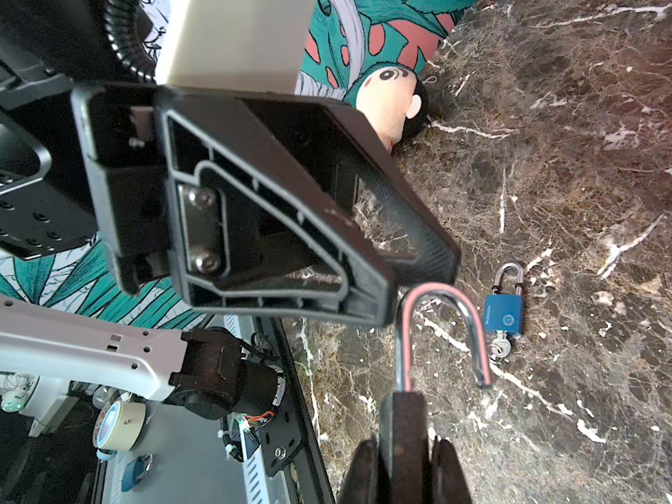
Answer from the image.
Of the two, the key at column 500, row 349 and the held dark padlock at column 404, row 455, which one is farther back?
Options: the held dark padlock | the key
the key

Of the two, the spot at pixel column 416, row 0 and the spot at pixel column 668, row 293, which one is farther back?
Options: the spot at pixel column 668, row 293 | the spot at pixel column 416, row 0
the spot at pixel column 416, row 0

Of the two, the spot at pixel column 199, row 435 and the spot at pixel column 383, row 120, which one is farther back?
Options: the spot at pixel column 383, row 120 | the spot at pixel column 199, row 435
the spot at pixel column 199, row 435

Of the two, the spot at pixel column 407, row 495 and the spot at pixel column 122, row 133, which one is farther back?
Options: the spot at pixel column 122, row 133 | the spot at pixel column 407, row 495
the spot at pixel column 122, row 133

